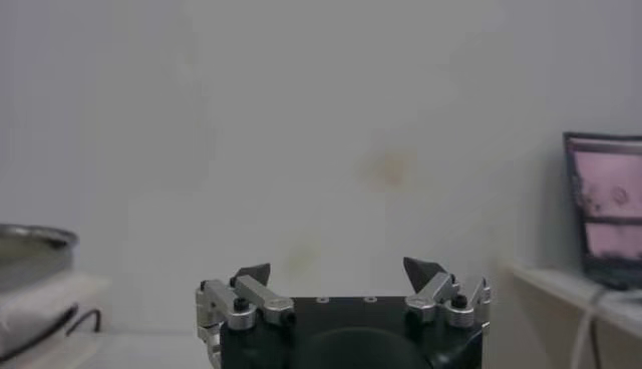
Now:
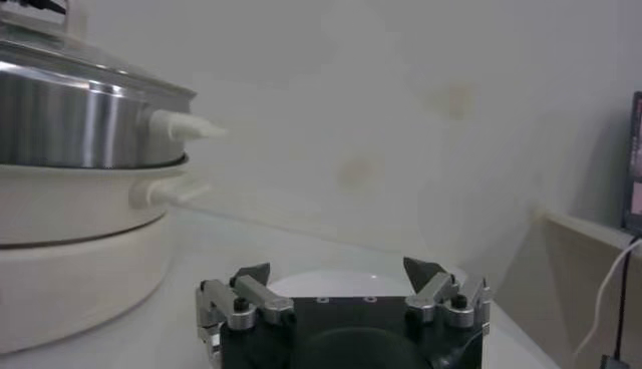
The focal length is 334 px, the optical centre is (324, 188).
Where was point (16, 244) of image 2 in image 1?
out of view
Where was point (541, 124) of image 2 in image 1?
[480, 178]
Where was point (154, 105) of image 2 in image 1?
out of view
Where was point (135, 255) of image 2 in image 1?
out of view
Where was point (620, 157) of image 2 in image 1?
[567, 197]
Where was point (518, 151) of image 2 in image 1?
[464, 209]
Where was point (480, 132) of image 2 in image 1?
[421, 197]
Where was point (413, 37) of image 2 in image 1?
[333, 116]
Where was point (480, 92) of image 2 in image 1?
[412, 158]
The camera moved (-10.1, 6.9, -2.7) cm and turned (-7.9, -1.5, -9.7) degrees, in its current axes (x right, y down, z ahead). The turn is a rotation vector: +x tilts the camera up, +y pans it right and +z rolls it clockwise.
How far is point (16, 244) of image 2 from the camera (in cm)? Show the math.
Match in image 1: out of view, so can't triangulate
Estimated depth ≈ 22.4 cm
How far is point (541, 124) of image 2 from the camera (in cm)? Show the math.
Match in image 1: (480, 178)
Lens distortion: small
With the camera's turn undone = (480, 178) rotated by (7.9, 1.5, 9.7) degrees = (495, 159)
Shift in x = 495 − 541 = -46 px
Pixels from centre = 495 − 324 = 171 px
Depth = (focal length × move right − pixels from centre × move ahead) ÷ shift = (334 × (-10.1) − 171 × (-2.7)) ÷ (-46) = (-3373.4 − (-461.7)) ÷ (-46) = -2911.7 ÷ (-46) = 63.3 cm
